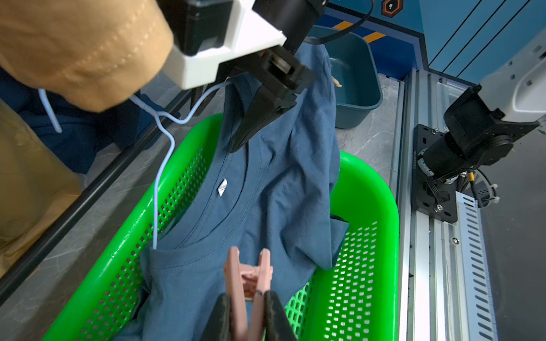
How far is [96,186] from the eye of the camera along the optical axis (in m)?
0.283

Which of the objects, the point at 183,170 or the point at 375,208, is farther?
the point at 375,208

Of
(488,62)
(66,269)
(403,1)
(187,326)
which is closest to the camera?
(187,326)

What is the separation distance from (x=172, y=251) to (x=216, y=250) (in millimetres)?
47

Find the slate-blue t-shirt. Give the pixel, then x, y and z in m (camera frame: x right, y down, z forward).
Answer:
(282, 172), at (0.011, 0.003, 0.297)

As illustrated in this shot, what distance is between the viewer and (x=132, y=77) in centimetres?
8.3

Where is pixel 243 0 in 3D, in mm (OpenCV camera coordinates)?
(-15, -81, 117)

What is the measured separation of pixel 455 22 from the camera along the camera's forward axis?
0.563 meters

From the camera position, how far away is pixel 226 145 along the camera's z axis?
275 mm

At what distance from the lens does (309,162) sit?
283 millimetres

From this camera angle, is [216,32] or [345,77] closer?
[216,32]

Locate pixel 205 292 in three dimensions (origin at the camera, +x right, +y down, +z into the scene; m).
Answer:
(-0.073, 0.122, 0.234)

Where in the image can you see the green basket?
(375,183)

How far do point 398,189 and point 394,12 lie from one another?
417 millimetres

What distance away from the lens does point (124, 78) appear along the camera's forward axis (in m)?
0.082

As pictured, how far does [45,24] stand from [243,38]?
0.101m

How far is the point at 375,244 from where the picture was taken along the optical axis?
0.265 metres

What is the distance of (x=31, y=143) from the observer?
17.5cm

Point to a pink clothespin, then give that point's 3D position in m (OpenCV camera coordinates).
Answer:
[249,278], at (-0.012, 0.049, 0.107)
